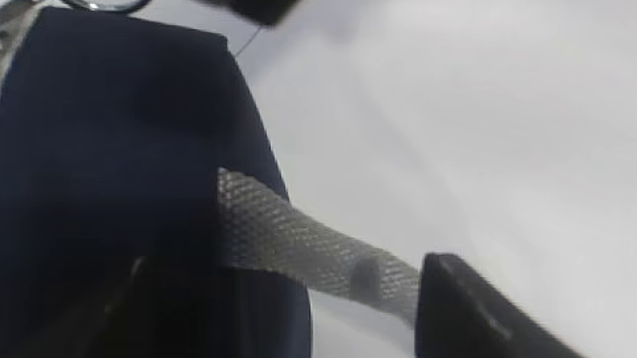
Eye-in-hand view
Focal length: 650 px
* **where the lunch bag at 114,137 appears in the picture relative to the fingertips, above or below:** above
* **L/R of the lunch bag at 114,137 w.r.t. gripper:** left
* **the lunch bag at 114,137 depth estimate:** 13 cm
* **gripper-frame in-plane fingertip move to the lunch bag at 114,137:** 4 cm left, then 3 cm up
